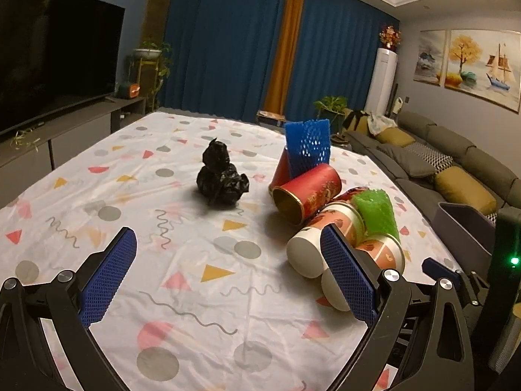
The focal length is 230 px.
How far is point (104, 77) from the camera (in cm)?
165.9
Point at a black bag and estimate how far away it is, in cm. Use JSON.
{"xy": [220, 180], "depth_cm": 30.6}
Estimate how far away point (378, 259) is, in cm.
18.3
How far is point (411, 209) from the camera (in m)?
0.42
